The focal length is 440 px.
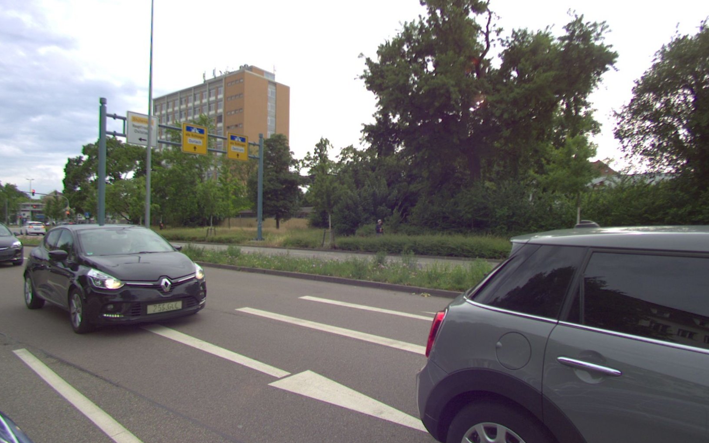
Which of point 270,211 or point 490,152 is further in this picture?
point 270,211

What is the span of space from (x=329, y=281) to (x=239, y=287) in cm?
201

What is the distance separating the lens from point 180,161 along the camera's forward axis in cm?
5760

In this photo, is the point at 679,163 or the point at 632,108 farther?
the point at 632,108

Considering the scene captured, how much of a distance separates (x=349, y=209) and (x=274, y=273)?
2625 centimetres

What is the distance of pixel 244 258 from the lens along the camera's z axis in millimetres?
14374

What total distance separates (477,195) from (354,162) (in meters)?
13.8

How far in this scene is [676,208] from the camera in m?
19.9

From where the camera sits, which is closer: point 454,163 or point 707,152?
point 707,152

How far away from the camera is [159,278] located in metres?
6.12

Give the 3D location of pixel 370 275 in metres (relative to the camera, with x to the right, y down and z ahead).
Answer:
(0.37, 1.23, 10.14)

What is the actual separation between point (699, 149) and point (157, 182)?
54.5 metres

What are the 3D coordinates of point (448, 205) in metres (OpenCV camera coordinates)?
(5.95, -0.98, 27.70)

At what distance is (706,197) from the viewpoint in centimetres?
1996

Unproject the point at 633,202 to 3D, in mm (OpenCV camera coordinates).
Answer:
(13948, -915, 21754)

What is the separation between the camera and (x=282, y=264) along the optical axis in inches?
511

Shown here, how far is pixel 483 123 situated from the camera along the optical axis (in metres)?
26.7

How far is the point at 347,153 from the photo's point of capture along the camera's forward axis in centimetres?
4452

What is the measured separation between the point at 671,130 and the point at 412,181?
26.4 metres

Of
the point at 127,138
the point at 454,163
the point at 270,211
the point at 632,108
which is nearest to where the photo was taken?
the point at 632,108

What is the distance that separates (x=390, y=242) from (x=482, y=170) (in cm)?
1717

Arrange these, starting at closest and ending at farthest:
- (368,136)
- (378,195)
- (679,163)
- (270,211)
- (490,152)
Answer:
(679,163) → (490,152) → (368,136) → (378,195) → (270,211)

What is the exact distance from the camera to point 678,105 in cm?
2351
